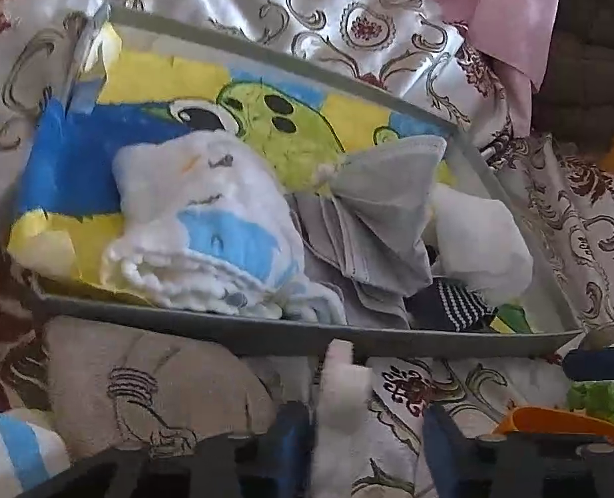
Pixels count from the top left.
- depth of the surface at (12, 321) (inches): 6.8
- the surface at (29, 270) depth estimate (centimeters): 15.9
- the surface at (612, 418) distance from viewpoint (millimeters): 241
